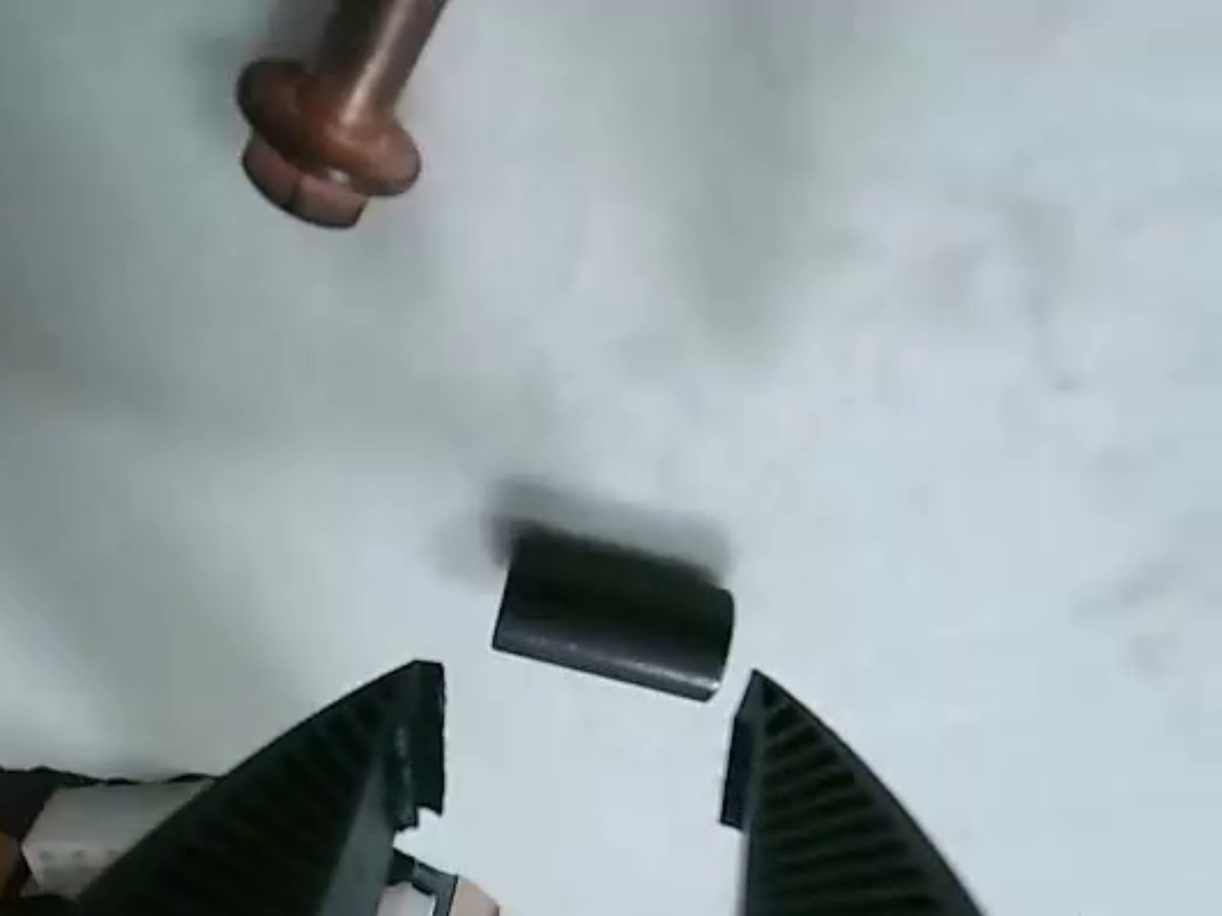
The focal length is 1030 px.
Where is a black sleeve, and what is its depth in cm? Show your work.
Location: (613, 613)
Edges: (504, 583), (729, 640)
Apparent size = sqrt((729 - 504)^2 + (640 - 583)^2) = 232 px
Actual size ≈ 3.5 cm
Distance = focal length * actual size / apparent size = 1030 * 3.5 / 232 = 15.5 cm
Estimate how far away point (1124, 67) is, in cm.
10.0
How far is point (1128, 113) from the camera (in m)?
0.102
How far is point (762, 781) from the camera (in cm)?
11.0
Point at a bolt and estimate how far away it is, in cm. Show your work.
Location: (337, 120)
Edges: (239, 92), (396, 116)
Apparent size = sqrt((396 - 239)^2 + (116 - 92)^2) = 159 px
Actual size ≈ 1.7 cm
Distance = focal length * actual size / apparent size = 1030 * 1.7 / 159 = 11.0 cm
